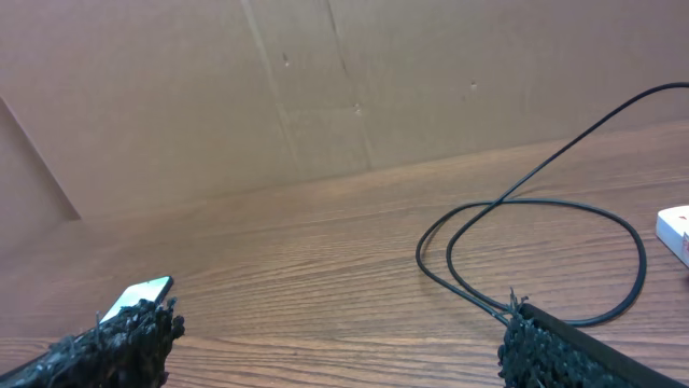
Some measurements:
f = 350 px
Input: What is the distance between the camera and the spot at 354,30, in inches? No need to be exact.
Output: roughly 21 in
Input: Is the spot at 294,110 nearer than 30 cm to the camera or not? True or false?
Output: false
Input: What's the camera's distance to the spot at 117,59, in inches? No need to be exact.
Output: roughly 26 in
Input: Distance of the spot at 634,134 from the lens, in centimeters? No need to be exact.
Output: roughly 48 cm
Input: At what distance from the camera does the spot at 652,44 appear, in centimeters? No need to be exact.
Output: roughly 46 cm
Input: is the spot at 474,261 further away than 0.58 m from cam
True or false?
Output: false
